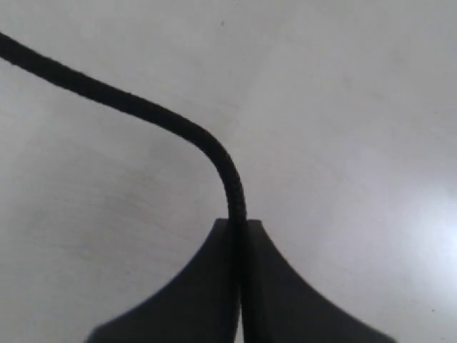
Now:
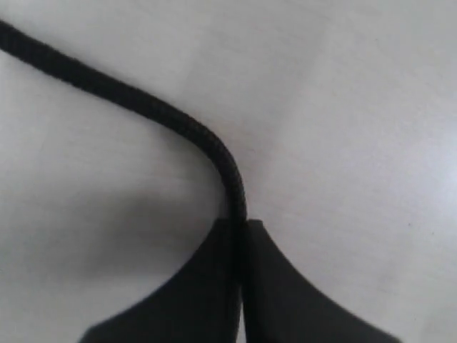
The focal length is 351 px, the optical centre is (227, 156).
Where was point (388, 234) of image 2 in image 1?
hidden
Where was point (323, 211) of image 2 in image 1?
hidden
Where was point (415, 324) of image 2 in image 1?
hidden
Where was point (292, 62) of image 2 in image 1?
hidden
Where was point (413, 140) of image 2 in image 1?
[277, 186]
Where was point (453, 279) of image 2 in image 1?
hidden
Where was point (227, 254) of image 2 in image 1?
on the gripper
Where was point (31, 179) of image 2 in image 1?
out of view
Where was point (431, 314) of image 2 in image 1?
hidden
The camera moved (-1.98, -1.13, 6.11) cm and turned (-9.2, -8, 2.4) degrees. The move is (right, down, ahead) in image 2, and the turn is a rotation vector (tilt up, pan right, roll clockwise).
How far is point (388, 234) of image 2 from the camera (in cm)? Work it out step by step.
In image 1: hidden, so can't triangulate
Depth by eye ≈ 16.8 cm
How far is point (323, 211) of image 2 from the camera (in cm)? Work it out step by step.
In image 1: hidden, so can't triangulate
Depth by eye ≈ 15.2 cm
